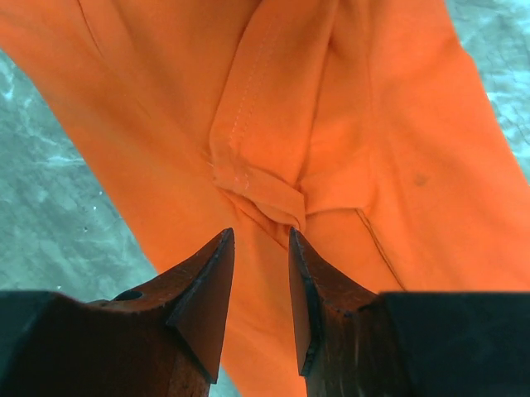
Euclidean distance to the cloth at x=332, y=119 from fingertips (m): 0.083
